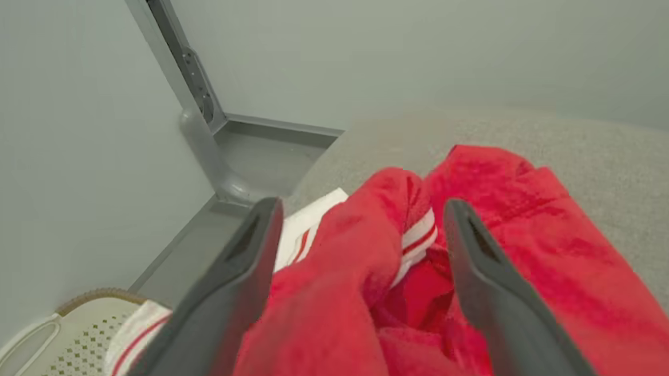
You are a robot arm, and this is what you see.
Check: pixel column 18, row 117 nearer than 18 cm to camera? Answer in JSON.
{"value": false}
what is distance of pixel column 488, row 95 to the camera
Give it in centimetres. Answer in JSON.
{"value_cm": 60.4}
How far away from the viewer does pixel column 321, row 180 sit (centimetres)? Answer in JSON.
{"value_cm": 31.4}
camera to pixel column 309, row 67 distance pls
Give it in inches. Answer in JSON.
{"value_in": 27.8}
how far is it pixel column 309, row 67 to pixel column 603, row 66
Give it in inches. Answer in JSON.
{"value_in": 18.0}
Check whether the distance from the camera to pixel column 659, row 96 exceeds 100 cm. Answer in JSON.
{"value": false}
